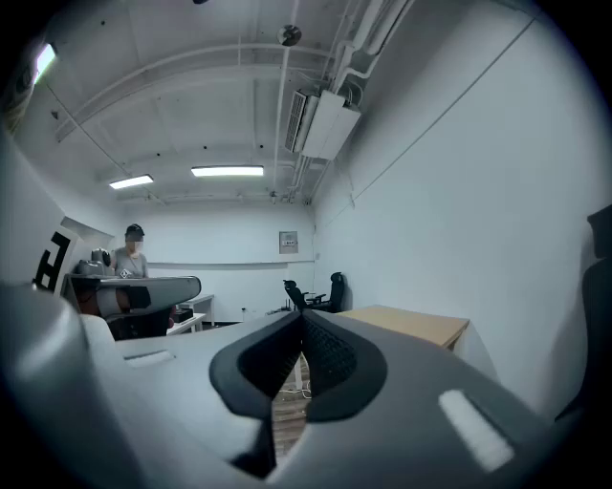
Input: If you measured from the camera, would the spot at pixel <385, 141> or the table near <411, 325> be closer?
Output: That's the table near <411, 325>.
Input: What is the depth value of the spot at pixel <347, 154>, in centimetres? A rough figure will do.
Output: Roughly 197 centimetres from the viewpoint.
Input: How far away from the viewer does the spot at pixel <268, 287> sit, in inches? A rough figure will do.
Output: 125 inches.
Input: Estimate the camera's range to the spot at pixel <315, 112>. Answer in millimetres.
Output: The depth is 1279 millimetres.
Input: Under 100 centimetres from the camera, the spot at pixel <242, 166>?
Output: No.
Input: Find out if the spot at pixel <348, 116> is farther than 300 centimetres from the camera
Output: No.
